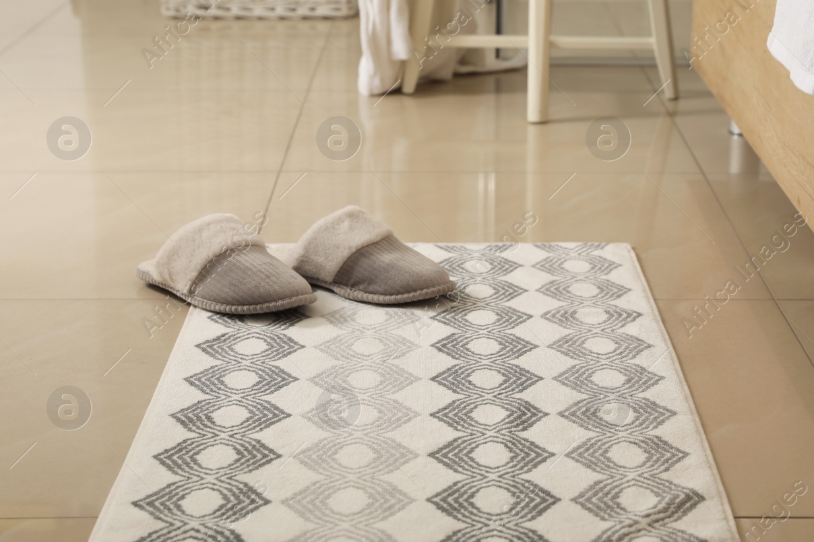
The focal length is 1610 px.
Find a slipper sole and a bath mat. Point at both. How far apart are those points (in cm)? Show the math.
Slipper sole: pixel (229, 306), depth ≈ 168.0 cm
Bath mat: pixel (428, 431), depth ≈ 147.8 cm
Gap across the image ≈ 24.0 cm
Depth gap = 168.0 − 147.8 = 20.2 cm
Distance = √(gap across the image² + depth gap²) = √(24.0² + 20.2²) = 31.4 cm
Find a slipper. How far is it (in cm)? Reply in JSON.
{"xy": [364, 260], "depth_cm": 172.1}
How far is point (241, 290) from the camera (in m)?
1.67
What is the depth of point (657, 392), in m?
1.55
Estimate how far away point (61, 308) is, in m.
1.71
